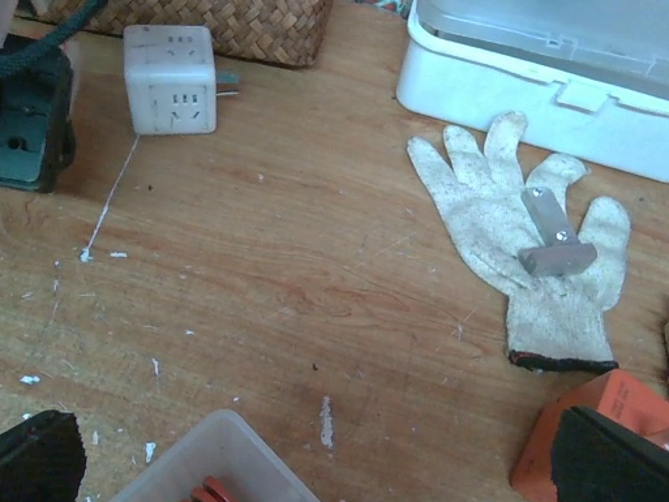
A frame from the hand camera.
> How much farther off is point (x=498, y=287) than point (x=88, y=393)?
(1) 3.2 in
(2) 6.5 in
(1) 3.2 in
> Is point (x=222, y=355) less than 20 in away from where the picture was taken?
(1) No
(2) Yes
(2) Yes
> What is the distance between the camera and point (x=354, y=140)?
(1) 67.6 in
(2) 32.5 in
(3) 15.6 in
(3) 15.6 in
> What's the z-distance of point (x=513, y=261) from the camera?
(1) 26.9 in
(2) 3.4 in
(3) 6.8 in
(4) 13.5 in
(4) 13.5 in
> Let me know the depth of point (x=535, y=393).
(1) 11.9 in
(2) 20.8 in
(1) 11.9 in
> Is distance camera to point (x=175, y=235) smaller than 6.7 in?
(1) No
(2) Yes
(1) No
> Next, the distance between point (x=498, y=287) and point (x=88, y=393).
(1) 21.9 in
(2) 6.7 in
(3) 14.8 in
(4) 9.9 in
(4) 9.9 in
